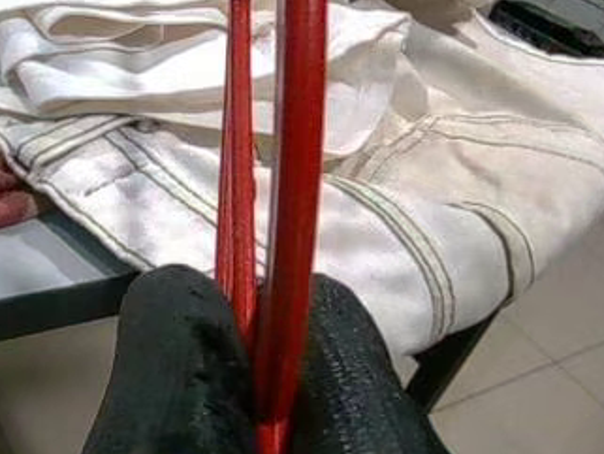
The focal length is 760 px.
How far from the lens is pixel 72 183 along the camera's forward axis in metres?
0.23

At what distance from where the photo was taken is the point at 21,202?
23.2 cm

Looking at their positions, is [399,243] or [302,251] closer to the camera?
[302,251]

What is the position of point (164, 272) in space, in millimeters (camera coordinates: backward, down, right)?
(-79, 5, -14)

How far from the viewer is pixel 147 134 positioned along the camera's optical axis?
0.26 metres

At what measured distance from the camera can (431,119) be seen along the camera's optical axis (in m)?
0.40

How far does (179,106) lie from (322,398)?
206 mm

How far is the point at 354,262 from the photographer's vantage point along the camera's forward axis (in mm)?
238

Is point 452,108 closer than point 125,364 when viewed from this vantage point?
No

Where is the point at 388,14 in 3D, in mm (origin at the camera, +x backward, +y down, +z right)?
(-345, -92, 37)

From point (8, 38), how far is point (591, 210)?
0.807 ft

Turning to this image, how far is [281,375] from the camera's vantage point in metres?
0.07

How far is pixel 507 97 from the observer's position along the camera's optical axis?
43.0 centimetres

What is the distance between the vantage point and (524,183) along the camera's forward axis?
0.35 meters

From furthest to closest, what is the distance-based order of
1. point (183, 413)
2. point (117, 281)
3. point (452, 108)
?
point (452, 108) → point (117, 281) → point (183, 413)

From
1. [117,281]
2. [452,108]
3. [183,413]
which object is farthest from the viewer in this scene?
[452,108]

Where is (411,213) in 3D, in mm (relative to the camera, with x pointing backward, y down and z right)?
(-260, -4, 35)

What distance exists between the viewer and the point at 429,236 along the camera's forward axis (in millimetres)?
257

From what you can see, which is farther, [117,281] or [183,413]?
[117,281]

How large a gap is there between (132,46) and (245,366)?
8.59 inches

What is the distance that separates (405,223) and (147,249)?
3.39 inches

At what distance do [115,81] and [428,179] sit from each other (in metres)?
0.15

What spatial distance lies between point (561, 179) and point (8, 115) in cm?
23.3
